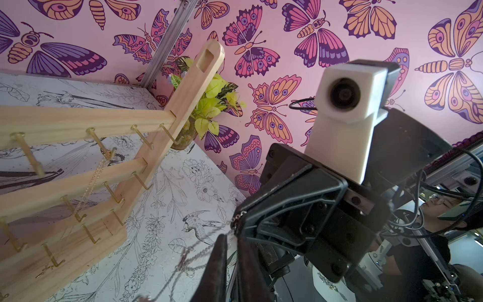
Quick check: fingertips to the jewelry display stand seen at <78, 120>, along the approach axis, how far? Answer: Around 0.066 metres
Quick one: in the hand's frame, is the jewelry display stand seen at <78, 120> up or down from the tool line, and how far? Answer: Up 0.046 metres
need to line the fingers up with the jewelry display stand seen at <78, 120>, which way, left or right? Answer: Left
